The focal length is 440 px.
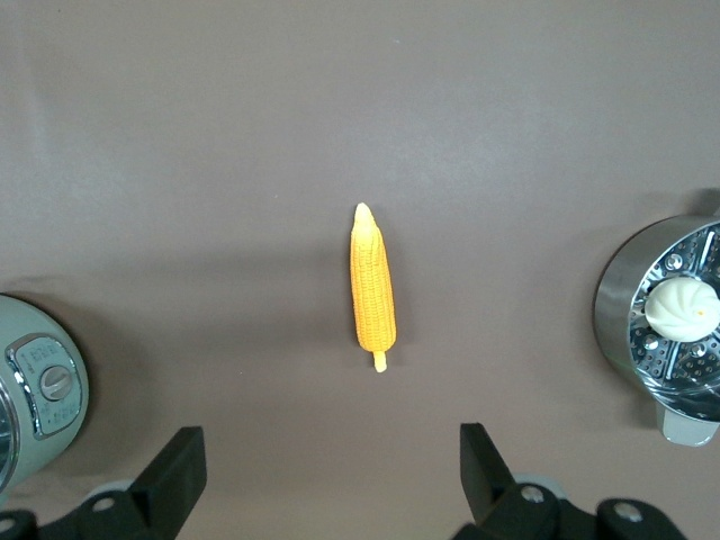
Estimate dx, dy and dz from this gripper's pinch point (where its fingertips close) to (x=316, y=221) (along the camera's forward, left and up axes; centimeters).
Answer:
(38.0, 4.7, 12.3)

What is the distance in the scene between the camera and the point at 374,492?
605 millimetres

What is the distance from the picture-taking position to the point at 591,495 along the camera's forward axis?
595 millimetres

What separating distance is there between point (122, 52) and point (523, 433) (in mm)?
698

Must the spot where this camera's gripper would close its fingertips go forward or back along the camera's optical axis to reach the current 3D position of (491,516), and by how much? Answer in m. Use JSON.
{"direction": "back", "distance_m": 0.068}

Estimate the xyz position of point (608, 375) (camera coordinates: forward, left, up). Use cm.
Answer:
(56.2, -31.9, -13.5)

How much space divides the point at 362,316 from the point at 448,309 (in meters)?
0.114

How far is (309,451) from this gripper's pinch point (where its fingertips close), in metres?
0.477

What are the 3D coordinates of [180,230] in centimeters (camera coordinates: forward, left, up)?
(55.1, 23.1, 5.3)

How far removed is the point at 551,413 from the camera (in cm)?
57.5

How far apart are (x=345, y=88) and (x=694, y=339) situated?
515 millimetres

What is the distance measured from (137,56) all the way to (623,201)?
61.0 centimetres

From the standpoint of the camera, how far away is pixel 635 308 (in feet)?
1.755

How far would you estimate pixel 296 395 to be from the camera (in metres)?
0.584

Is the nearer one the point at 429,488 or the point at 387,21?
the point at 387,21

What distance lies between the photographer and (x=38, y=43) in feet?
1.691

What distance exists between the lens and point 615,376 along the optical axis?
562mm

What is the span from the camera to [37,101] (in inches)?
20.81

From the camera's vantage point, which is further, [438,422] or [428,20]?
[438,422]

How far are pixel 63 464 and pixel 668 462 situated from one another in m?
0.841

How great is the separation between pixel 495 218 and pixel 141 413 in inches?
21.28

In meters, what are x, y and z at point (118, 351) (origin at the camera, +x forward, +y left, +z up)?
(0.582, 0.329, -0.108)

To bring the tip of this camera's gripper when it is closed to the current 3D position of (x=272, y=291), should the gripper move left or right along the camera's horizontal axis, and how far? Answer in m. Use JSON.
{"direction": "left", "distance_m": 0.105}

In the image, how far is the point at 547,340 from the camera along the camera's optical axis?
1.828 feet

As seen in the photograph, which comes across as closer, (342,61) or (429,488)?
(342,61)
